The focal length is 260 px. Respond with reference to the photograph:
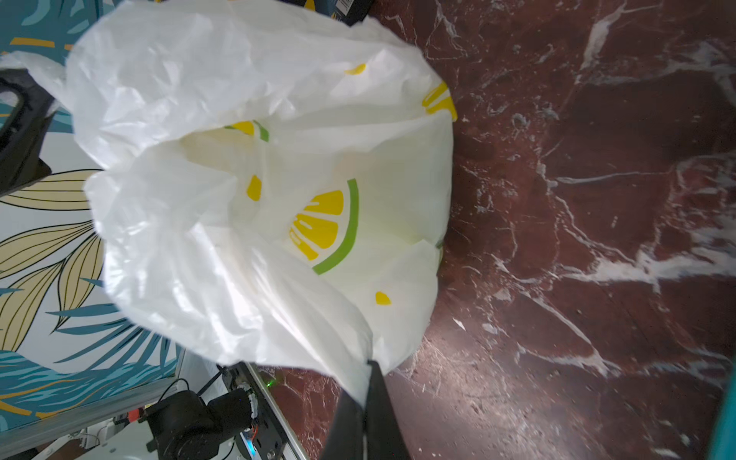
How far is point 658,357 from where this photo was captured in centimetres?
17.5

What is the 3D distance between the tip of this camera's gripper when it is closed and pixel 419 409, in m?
0.233

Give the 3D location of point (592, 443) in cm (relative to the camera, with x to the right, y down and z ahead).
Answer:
(17.3, 15.1, 19.3)

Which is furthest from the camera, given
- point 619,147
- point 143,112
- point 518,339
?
point 518,339

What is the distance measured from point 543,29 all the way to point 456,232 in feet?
0.587

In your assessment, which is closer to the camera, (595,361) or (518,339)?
(595,361)

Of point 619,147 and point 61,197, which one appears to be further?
point 61,197

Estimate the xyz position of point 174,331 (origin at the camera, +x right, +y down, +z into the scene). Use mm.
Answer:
(-64, 33, 88)

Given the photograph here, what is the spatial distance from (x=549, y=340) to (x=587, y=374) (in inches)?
1.17

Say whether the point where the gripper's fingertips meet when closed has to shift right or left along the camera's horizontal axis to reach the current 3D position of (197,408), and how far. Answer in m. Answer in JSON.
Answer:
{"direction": "left", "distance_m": 0.243}

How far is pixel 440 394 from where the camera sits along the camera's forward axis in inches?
10.40

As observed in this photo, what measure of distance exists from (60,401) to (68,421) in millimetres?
45

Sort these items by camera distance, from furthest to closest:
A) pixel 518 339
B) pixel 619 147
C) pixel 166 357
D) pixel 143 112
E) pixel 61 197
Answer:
pixel 166 357, pixel 61 197, pixel 518 339, pixel 619 147, pixel 143 112

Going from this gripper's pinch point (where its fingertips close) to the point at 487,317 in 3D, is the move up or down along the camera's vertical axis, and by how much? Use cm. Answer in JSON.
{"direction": "down", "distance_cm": 2.9}

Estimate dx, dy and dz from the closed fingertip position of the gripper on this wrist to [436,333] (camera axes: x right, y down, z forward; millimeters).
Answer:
(77, 54, 174)

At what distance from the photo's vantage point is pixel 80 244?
458mm

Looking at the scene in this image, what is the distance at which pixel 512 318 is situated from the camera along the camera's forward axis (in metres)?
0.228

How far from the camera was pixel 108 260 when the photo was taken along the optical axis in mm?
86

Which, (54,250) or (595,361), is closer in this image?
(595,361)

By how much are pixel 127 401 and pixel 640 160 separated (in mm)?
983

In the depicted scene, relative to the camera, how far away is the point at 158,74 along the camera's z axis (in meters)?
0.088

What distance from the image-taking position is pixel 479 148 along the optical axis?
0.821ft

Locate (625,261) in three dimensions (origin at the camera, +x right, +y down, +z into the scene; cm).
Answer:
(19.0, 2.4, 18.6)

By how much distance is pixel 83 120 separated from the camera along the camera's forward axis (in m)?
0.091

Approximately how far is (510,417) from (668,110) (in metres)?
0.248

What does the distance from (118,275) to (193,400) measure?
16.55 inches

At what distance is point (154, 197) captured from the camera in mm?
84
